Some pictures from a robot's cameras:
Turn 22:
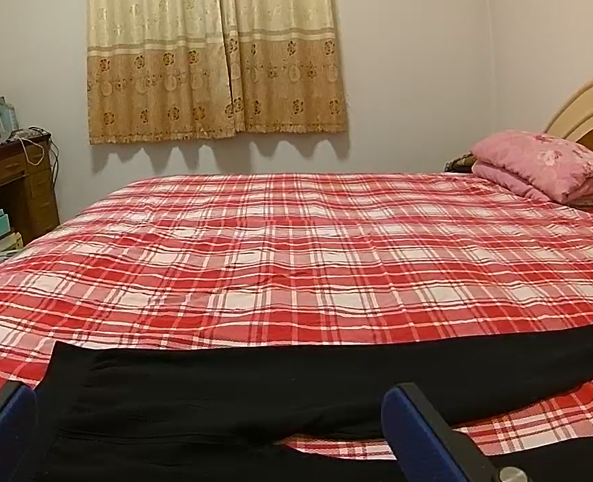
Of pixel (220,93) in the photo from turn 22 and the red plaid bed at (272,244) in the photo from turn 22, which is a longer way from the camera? Pixel (220,93) in the photo from turn 22 is further away.
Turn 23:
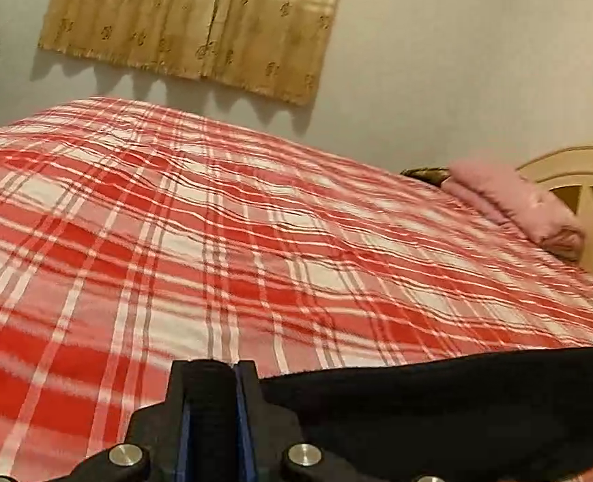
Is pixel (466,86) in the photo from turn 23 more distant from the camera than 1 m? Yes
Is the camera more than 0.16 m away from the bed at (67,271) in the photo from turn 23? Yes
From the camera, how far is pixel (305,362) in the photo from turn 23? That's 0.33 m.
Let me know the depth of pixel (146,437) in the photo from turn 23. Looks like 0.08 m.
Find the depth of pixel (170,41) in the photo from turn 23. Around 1.96 m.
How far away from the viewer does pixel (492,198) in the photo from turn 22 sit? Its depth is about 1.30 m.
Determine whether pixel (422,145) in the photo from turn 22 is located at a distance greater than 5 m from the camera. No
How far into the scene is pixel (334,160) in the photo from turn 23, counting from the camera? 1.43 m or so.
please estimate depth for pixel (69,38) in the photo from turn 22 Pixel (69,38) in the photo from turn 22 sits about 2.19 m away.
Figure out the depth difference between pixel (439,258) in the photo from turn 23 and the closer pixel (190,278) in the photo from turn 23 Pixel (439,258) in the photo from turn 23 sits 0.38 m further back.
